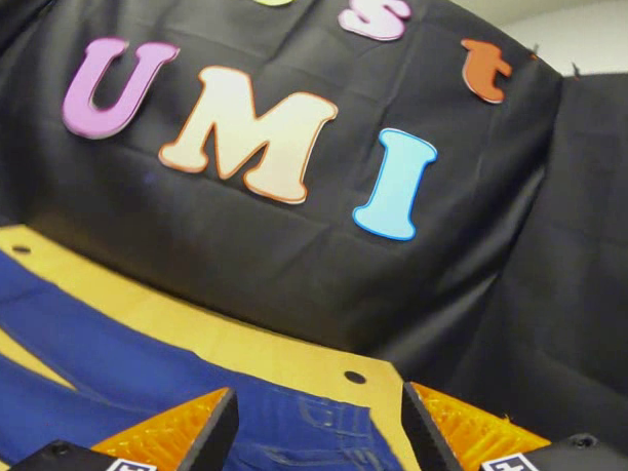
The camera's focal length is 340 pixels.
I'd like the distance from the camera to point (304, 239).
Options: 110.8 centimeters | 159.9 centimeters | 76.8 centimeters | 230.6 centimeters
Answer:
76.8 centimeters
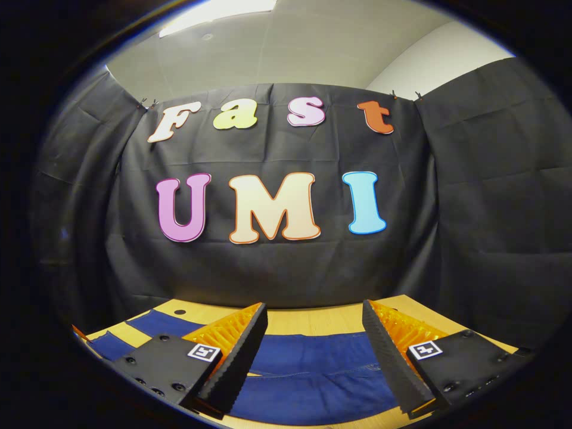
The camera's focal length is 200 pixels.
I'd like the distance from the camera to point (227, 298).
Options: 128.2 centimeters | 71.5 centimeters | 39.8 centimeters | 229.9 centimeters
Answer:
71.5 centimeters
